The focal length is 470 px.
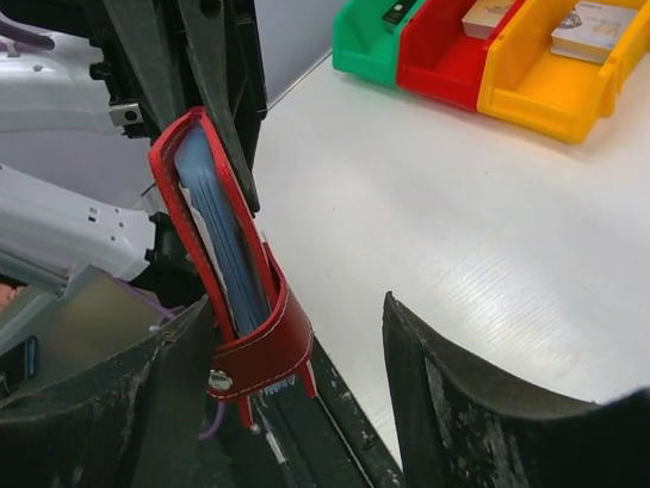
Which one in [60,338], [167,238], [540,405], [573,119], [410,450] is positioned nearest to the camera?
[540,405]

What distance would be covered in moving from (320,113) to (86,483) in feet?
2.18

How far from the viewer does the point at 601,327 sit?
40.3 centimetres

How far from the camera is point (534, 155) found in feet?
1.65

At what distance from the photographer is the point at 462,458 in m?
0.07

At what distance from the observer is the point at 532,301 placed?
439 mm

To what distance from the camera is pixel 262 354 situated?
0.15 metres

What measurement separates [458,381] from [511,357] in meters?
0.38

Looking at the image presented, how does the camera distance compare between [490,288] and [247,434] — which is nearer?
[490,288]

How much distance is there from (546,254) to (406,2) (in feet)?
1.40

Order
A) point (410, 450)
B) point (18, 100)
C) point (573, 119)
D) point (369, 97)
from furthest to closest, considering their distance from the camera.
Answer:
point (369, 97) > point (573, 119) > point (18, 100) > point (410, 450)

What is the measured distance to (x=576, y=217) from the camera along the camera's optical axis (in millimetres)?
454

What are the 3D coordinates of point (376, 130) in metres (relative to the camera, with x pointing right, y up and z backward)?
(0.068, 0.150, -0.623)

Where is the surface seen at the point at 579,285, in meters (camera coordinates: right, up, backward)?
(0.231, -0.038, -0.426)

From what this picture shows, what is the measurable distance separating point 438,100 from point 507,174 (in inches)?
5.88

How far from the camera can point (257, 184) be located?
0.68 meters

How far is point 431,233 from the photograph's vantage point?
0.52 meters

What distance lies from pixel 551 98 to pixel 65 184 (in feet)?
2.27

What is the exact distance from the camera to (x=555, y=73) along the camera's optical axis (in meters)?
0.53

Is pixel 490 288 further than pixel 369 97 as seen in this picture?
No

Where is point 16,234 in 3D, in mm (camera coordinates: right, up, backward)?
(-282, 9, -418)

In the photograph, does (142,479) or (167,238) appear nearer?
(142,479)

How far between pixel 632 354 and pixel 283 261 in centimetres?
38.0
